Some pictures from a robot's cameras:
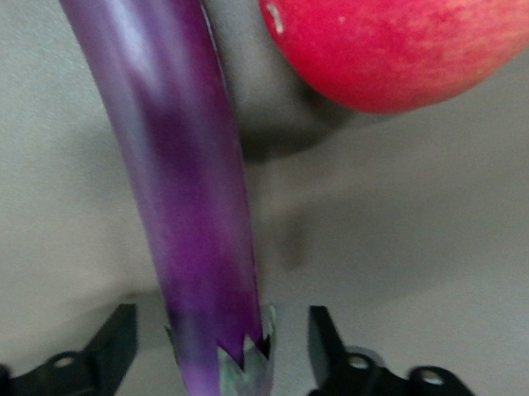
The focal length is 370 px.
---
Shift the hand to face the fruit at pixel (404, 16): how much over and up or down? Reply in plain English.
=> The end effector points straight at the fruit at pixel (404, 16) after shifting 4.5 cm right and 10.5 cm up.
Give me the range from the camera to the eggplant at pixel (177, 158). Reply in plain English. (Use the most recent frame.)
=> Relative to the camera, the eggplant at pixel (177, 158) sits at a depth of 11.3 cm.
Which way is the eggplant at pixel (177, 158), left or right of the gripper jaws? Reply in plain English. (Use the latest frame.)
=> To bring the tool in line with the eggplant at pixel (177, 158), nudge it left.
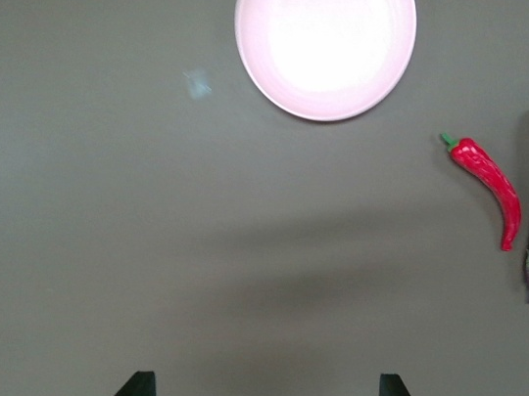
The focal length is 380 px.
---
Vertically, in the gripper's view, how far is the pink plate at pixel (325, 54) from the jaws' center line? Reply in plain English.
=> Looking through the wrist camera, the vertical separation between the gripper's forward line and the pink plate at pixel (325, 54) is 25.1 cm up.
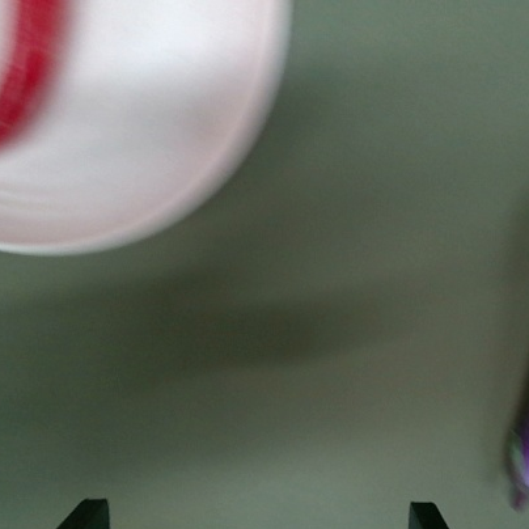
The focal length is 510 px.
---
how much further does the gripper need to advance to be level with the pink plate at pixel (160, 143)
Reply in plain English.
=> Looking down the gripper's axis, the fingertips are behind the pink plate at pixel (160, 143) by 7.2 cm.
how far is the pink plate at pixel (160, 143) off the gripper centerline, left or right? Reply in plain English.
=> The lateral shift required before the jaws line up with the pink plate at pixel (160, 143) is 4.9 cm left.
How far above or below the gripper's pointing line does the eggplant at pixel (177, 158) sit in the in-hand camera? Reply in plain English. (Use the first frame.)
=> In gripper coordinates, the vertical delta from the gripper's pointing axis to the eggplant at pixel (177, 158) is 7.3 cm up.
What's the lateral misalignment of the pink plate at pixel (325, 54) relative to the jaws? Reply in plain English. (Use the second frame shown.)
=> The left-right offset of the pink plate at pixel (325, 54) with respect to the end effector is 4.8 cm right.
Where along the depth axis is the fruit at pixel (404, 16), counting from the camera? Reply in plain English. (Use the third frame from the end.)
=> The fruit at pixel (404, 16) has a depth from the camera of 7.9 cm.
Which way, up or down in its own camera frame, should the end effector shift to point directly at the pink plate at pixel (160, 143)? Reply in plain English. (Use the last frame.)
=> In the camera picture, the vertical way to aim at the pink plate at pixel (160, 143) is up.
